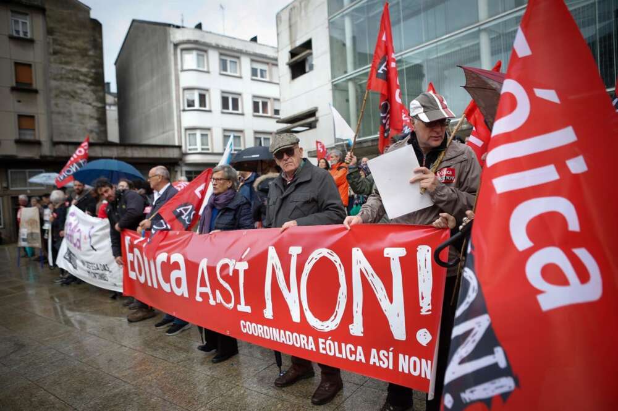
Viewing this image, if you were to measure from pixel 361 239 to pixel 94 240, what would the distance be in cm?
551

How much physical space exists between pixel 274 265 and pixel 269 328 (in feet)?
1.61

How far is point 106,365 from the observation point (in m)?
3.77

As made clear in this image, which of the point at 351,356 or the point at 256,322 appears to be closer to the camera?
the point at 351,356

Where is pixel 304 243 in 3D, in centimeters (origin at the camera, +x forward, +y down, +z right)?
(279, 28, -3)

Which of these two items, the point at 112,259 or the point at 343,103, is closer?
the point at 112,259

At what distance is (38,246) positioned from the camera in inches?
408

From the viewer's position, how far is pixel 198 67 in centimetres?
3058

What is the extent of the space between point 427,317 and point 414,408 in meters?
0.96

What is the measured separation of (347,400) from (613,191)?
236 centimetres

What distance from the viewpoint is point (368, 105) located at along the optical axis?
1620 centimetres

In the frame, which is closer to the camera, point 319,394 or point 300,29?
point 319,394

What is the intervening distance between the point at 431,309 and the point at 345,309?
1.94 ft

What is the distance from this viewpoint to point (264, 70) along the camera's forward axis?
33.9 metres

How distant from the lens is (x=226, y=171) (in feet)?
13.1

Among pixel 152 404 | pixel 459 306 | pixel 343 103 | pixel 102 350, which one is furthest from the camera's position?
pixel 343 103

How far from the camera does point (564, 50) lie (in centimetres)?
129

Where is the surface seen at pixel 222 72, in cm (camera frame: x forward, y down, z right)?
(3131, -1081, -702)

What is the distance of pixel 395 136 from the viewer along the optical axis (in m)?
5.75

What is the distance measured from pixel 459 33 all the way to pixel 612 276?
1358 cm

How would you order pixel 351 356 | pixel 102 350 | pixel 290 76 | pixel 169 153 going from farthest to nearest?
pixel 169 153 → pixel 290 76 → pixel 102 350 → pixel 351 356

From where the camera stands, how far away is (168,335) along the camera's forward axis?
455 centimetres

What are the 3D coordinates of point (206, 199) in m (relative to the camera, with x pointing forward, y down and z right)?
(4.55, -0.07, -1.21)
